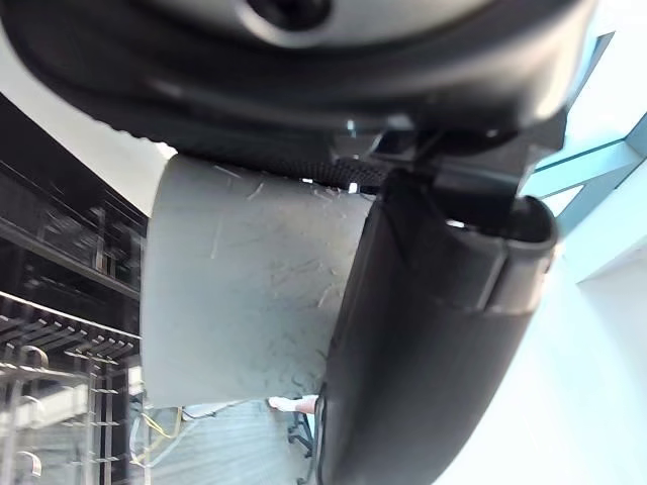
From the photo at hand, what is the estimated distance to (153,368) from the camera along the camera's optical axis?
7.7 centimetres

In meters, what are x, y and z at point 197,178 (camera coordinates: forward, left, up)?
(0.077, 0.035, 0.019)

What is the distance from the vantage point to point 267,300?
80 mm

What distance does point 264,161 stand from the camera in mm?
71

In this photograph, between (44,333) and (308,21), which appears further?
(44,333)

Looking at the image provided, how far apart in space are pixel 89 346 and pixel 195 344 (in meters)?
0.443

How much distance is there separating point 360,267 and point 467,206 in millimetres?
24

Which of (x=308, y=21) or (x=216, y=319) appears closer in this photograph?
(x=308, y=21)

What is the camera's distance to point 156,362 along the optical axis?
0.251 feet

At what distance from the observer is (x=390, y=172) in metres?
0.060

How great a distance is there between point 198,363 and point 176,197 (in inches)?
1.66

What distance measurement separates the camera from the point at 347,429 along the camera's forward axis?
2.62 inches

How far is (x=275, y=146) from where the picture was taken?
0.061 meters

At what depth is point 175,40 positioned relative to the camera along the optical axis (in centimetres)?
4.2

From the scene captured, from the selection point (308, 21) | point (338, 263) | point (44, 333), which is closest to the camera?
point (308, 21)

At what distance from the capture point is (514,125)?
52mm

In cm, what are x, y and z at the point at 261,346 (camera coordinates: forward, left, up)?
(8.1, 2.1, -2.4)

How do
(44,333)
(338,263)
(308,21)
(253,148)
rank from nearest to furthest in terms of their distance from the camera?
(308,21) < (253,148) < (338,263) < (44,333)

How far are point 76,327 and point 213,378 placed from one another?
1.324 feet

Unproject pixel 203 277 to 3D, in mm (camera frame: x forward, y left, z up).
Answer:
(77, 34, -6)

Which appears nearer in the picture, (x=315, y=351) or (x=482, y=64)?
(x=482, y=64)

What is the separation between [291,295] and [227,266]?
0.059 feet
